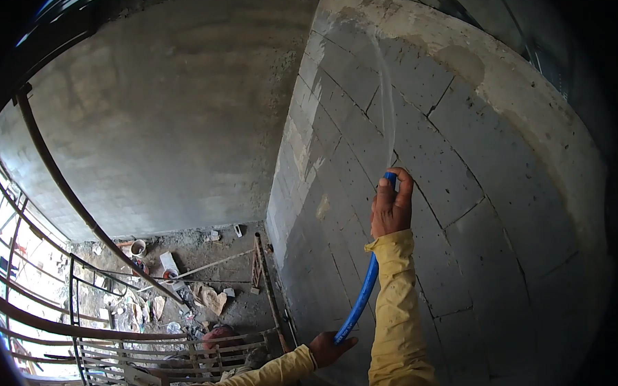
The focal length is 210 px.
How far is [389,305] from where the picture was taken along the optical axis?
0.951ft

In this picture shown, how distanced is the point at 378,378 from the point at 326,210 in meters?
1.122

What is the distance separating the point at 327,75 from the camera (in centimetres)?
113.3

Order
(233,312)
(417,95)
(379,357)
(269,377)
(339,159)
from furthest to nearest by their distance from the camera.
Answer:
(233,312) → (339,159) → (417,95) → (269,377) → (379,357)

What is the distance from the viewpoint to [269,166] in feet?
7.583

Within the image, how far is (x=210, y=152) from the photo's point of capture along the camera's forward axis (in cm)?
187.4

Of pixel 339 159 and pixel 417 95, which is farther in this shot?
pixel 339 159

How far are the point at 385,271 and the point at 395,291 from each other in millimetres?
39

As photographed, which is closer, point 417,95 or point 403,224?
point 403,224

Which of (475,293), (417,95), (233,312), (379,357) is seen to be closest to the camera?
(379,357)

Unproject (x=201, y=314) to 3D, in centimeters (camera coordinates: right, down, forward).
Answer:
(-141.6, 159.6, 219.4)

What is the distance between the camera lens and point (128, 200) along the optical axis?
1.881 metres

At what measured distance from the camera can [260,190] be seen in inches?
101.10

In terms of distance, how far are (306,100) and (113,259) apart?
355.2cm

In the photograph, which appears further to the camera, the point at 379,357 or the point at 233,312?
the point at 233,312

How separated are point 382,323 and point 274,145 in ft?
6.551

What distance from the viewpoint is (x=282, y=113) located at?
180.7cm

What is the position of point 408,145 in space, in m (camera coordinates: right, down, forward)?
(0.362, -0.175, 0.694)

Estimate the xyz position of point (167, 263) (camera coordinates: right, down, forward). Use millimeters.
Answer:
(-1922, 932, 2283)

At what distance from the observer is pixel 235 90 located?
1486mm

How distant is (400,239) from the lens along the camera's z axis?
0.298 metres

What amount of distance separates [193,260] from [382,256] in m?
3.024

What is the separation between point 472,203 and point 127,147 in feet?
8.129
